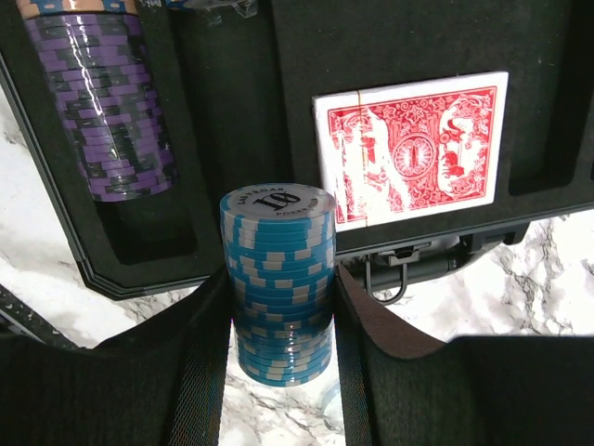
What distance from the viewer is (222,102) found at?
0.556ft

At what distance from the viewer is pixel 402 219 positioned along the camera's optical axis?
185mm

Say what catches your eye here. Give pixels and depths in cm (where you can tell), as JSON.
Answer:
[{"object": "handle", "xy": [399, 269]}, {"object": "red card deck", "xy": [408, 149], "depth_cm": 17.0}]

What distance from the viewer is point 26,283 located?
0.744ft

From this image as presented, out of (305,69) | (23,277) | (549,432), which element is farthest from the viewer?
(23,277)

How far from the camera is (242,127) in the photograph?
6.87 inches

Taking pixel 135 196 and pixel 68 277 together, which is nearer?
pixel 135 196

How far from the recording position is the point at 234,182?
0.184m

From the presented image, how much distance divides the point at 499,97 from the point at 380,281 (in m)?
0.129

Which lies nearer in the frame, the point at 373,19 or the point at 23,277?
the point at 373,19

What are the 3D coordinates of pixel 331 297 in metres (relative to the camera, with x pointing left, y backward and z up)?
(-0.010, -0.111, -0.021)

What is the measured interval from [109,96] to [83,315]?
0.170m

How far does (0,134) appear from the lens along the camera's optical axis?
0.627 ft

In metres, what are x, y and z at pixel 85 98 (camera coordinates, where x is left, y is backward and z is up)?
(0.078, -0.131, 0.047)

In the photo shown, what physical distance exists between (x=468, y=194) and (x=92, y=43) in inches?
6.94

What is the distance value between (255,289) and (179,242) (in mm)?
88

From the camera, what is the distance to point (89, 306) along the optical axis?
240mm

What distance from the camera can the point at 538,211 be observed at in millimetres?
206
